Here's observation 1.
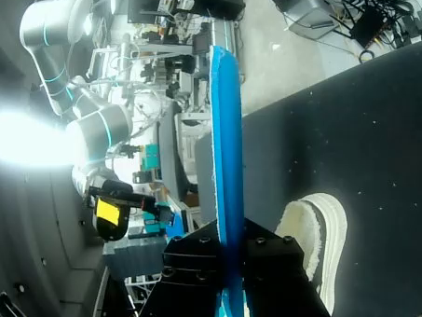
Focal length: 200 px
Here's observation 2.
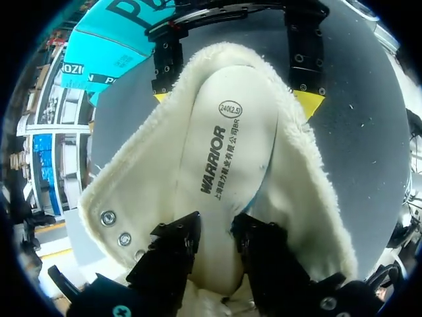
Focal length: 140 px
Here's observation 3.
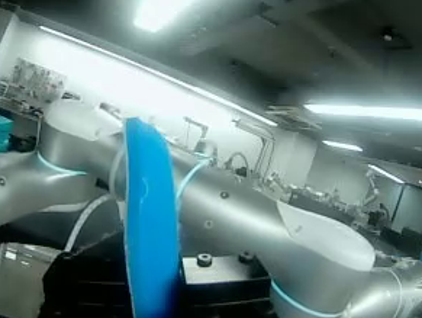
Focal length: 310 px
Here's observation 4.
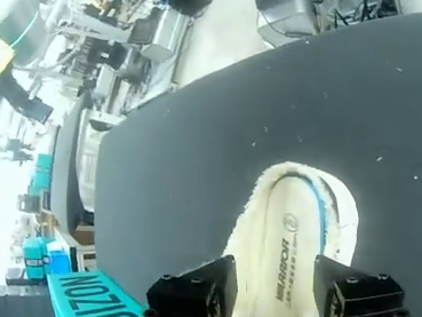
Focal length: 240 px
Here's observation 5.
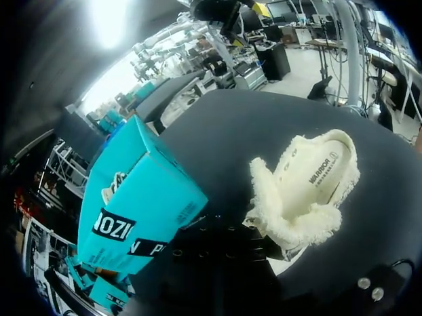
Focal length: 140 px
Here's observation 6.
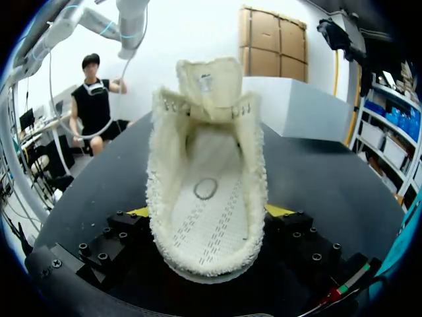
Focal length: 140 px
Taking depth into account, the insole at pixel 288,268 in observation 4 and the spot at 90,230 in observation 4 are 1.458 m apart.
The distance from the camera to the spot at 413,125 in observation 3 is 3.690 m.
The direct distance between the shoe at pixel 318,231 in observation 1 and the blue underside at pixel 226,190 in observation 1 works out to 0.150 m.
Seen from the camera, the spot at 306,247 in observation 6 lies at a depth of 0.046 m.
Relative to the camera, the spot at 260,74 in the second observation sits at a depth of 0.079 m.
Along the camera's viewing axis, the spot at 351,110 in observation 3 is 3.177 m out.
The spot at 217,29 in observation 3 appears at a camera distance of 3.452 m.
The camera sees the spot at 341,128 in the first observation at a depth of 0.187 m.
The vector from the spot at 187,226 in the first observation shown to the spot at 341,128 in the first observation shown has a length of 1.293 m.
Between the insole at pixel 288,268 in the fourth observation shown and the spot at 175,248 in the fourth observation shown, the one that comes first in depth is the insole at pixel 288,268 in the fourth observation shown.
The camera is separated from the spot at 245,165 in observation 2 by 0.095 m.
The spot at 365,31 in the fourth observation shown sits 0.167 m from the camera.
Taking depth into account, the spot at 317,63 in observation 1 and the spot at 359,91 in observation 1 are 1.015 m apart.
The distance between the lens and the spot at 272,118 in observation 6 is 0.347 m.
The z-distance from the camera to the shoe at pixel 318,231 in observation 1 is 0.175 m.
